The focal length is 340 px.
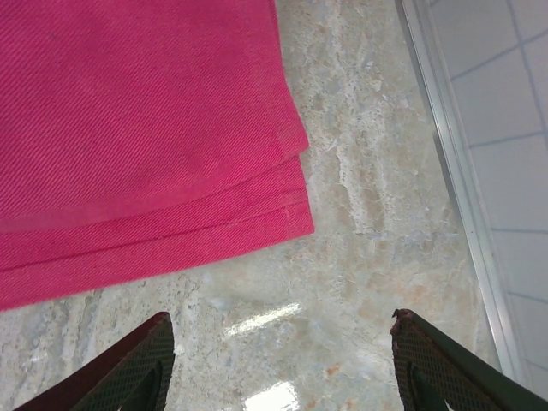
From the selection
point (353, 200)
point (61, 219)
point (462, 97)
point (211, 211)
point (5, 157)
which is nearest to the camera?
point (5, 157)

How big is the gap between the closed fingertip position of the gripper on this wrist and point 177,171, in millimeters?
116

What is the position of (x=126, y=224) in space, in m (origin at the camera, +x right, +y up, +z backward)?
(-0.089, -0.011, -0.196)

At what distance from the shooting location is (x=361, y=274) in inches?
9.19

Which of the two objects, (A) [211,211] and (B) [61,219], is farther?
(A) [211,211]

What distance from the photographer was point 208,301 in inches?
8.17

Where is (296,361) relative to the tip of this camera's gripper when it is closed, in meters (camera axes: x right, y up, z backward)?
(0.011, -0.067, -0.125)

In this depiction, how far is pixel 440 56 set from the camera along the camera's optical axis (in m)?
0.307

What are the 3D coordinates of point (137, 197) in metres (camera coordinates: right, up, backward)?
(-0.075, 0.005, -0.179)

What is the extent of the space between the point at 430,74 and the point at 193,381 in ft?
0.893

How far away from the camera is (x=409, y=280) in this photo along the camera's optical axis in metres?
0.243

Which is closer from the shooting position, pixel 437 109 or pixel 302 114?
pixel 302 114

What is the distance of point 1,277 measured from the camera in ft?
0.593

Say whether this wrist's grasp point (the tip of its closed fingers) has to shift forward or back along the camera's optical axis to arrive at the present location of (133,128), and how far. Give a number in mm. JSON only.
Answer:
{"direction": "forward", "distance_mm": 64}

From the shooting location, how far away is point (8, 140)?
0.432ft

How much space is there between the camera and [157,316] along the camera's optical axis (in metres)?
0.087

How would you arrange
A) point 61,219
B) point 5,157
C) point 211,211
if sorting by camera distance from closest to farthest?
point 5,157 → point 61,219 → point 211,211

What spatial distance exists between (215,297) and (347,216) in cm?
10.3

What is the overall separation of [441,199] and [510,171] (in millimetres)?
78

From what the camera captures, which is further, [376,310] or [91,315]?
[376,310]

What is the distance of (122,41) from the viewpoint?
0.153 meters

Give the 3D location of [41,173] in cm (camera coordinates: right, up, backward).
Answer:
(-10.0, 1.4, -14.1)

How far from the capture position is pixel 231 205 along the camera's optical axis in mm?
211

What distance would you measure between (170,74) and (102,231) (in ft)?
0.316

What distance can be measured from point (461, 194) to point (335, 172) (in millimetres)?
107

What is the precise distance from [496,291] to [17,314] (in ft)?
1.070

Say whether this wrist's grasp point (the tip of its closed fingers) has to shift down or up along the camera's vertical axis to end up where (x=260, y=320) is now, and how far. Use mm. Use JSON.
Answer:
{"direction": "down", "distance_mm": 38}
